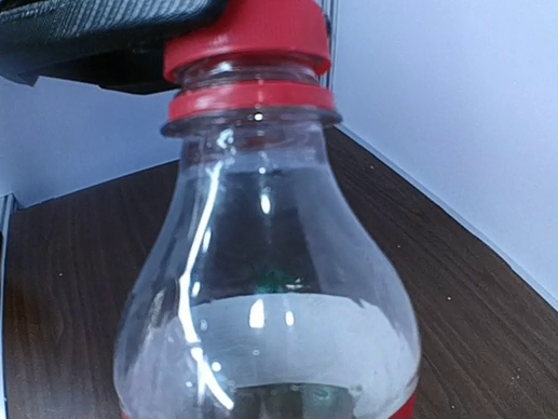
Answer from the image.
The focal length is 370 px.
If the gripper has to get away from the red cap seen at (269,18), which way should it move vertically in the image, down or up? down
Vertically in the image, from the red cap seen at (269,18) to the bottle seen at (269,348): up or down? down
